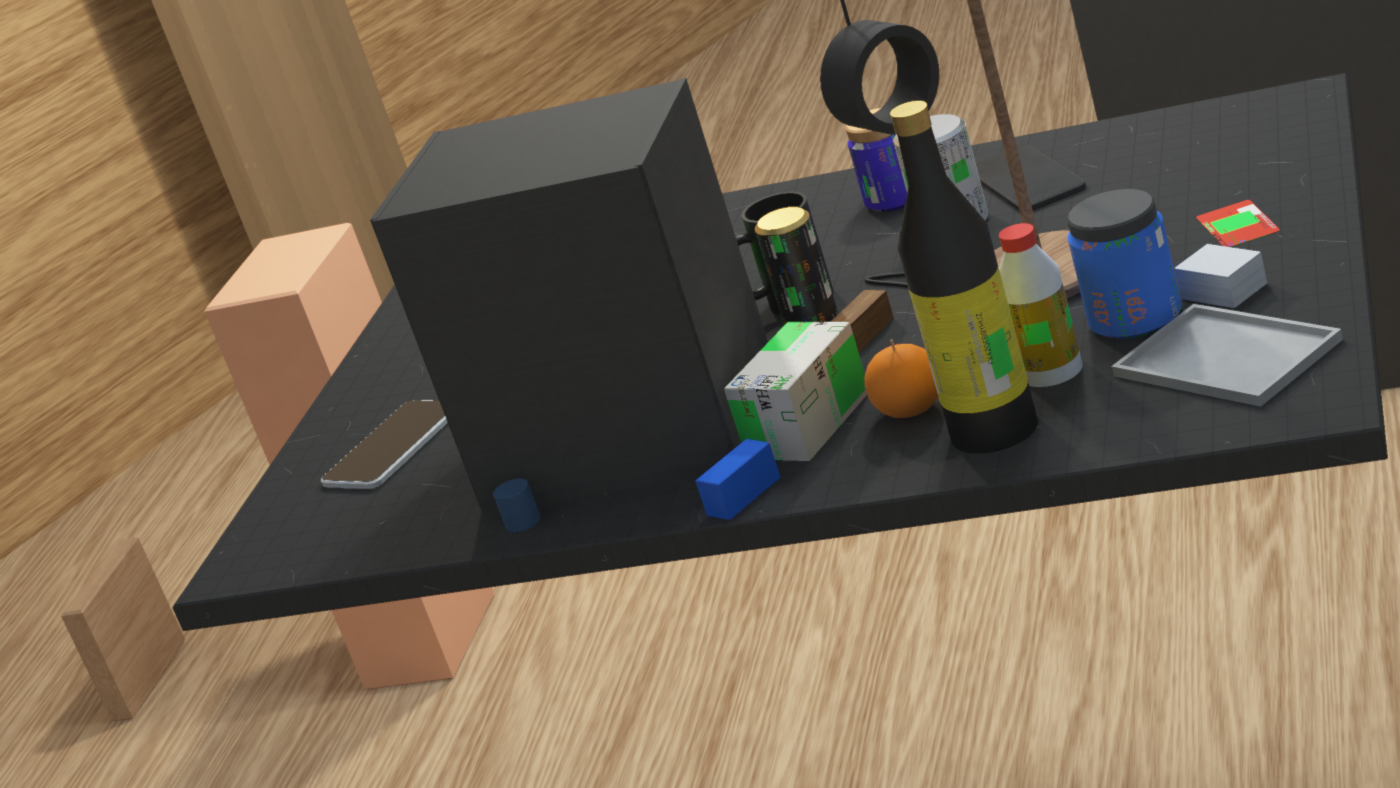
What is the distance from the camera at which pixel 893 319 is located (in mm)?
2253

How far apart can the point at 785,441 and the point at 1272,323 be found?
1.413ft

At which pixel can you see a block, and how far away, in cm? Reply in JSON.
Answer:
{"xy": [867, 316], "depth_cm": 221.8}

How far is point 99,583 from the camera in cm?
366.9

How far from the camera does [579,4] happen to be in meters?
5.497

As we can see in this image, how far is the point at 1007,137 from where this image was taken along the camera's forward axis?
7.135 feet

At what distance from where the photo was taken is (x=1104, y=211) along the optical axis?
2.057m

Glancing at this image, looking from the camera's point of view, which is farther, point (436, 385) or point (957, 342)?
point (436, 385)

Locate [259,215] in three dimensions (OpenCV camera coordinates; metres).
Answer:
(-0.836, -0.339, 4.452)

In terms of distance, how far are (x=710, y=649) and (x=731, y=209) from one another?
953 mm

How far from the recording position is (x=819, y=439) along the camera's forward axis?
2.061 metres

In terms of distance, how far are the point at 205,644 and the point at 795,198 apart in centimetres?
186.6

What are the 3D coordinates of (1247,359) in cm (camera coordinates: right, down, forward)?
(46.2, -2.9, 197.8)

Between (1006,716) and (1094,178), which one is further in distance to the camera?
(1006,716)

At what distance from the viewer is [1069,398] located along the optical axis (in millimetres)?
2014

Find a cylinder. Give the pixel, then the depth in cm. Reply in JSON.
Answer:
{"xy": [516, 505], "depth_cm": 207.7}

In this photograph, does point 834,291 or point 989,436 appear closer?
point 989,436

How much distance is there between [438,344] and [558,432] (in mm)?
132

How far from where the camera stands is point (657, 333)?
6.618ft
